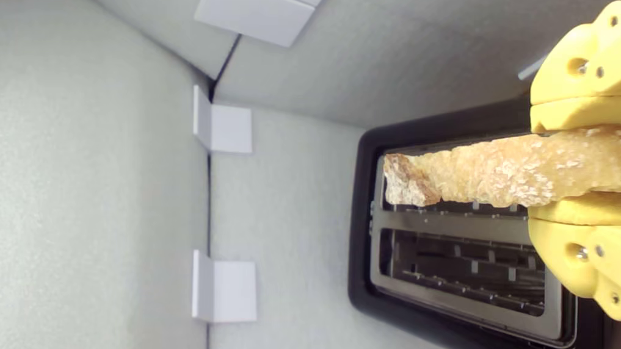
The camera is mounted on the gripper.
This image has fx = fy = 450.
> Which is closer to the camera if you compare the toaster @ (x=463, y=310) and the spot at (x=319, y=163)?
Looks like the toaster @ (x=463, y=310).
